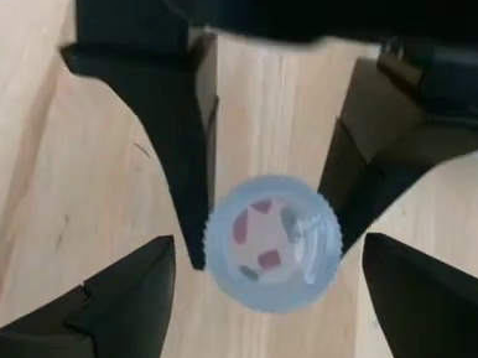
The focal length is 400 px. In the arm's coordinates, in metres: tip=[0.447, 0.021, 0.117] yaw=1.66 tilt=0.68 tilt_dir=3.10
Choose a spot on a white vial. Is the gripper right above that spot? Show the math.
White vial: at (273, 248)
Going straight down, the gripper lands at: (269, 248)
Error right in the image ~ -0.003 m
Error up in the image ~ -0.003 m
Image right, in the arm's axes = (cos(yaw), sin(yaw)) = (cos(1.66), sin(1.66)) = (-0.089, 0.996)
Image up, in the arm's axes = (-sin(yaw), cos(yaw)) = (-0.996, -0.089)
Move = error right * image right + error up * image up = -0.003 * (-0.089, 0.996) + (-0.003) * (-0.996, -0.089) = (0.003, -0.003) m
Goal = tip + move = (0.447, 0.021) + (0.003, -0.003) = (0.450, 0.018) m
Length of the move = sqrt(0.003**2 + (-0.003)**2) = 0.004 m
Lined up (within 0.02 m)? 0.004 < 0.02, so yes
